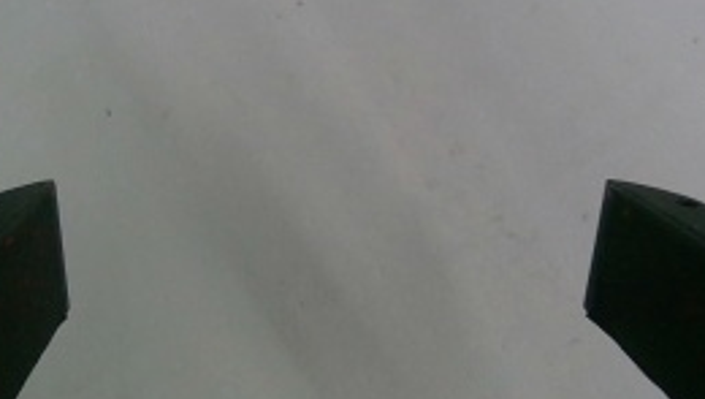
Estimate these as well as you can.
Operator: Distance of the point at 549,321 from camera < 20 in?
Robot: Yep
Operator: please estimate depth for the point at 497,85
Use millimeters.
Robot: 169 mm
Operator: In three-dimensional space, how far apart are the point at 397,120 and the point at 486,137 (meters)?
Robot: 0.025 m
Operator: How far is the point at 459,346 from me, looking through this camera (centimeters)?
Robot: 17.1 cm
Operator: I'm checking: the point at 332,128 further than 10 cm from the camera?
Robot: Yep
